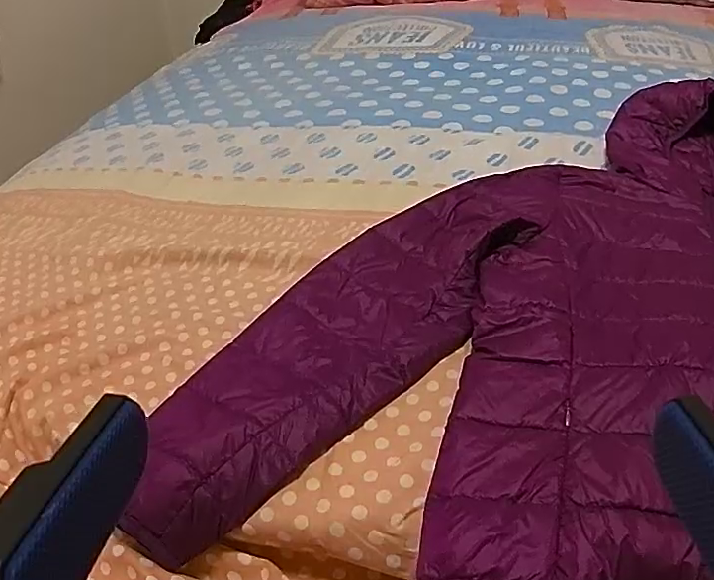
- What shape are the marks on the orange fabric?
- Round dots
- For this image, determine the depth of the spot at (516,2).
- 145.3 centimeters.
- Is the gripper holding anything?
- No, the gripper's jaws are open with nothing gripped between them.
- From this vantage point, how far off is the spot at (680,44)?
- 111.3 centimeters.
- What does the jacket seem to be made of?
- It seems to be made of shiny, padded synthetic fabric.
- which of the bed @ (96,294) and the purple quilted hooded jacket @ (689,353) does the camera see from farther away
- The bed.
